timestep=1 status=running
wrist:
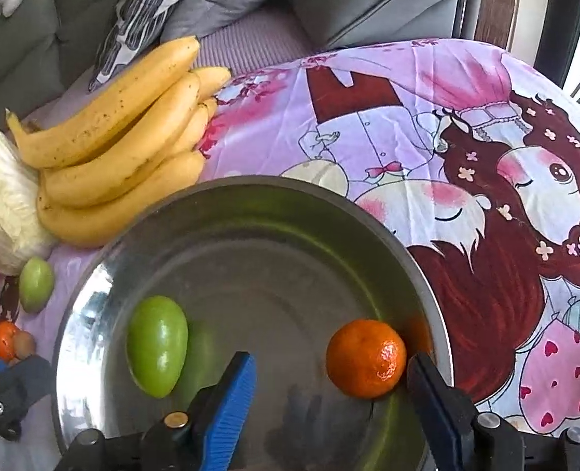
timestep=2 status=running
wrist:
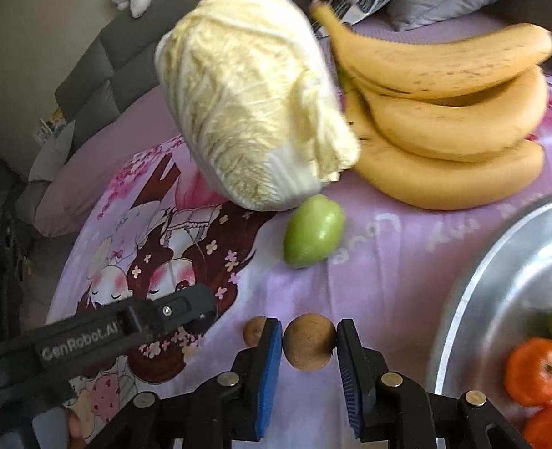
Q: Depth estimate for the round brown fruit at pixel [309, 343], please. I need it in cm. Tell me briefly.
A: About 11.1 cm from the camera.
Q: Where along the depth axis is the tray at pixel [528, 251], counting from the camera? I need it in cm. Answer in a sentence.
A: The camera is 11.3 cm from the tray at pixel [528, 251].
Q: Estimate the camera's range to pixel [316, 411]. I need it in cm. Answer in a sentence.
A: That's 13.7 cm.
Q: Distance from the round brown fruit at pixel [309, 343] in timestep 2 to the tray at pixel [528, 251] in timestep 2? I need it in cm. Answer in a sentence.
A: I'd say 13.8 cm.
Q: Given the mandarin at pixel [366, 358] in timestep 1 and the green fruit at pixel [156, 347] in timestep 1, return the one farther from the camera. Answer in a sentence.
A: The more distant is the green fruit.
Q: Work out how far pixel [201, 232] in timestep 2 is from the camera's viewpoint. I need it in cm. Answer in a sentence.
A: It's about 27.7 cm away.
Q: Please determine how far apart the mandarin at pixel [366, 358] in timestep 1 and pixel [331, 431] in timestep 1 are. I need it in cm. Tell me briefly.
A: Approximately 4.9 cm.
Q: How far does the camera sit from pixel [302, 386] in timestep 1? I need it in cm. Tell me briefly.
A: 15.4 cm or so.
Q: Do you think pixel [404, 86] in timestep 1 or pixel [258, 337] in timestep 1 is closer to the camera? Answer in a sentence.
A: Pixel [258, 337] in timestep 1 sits closer.
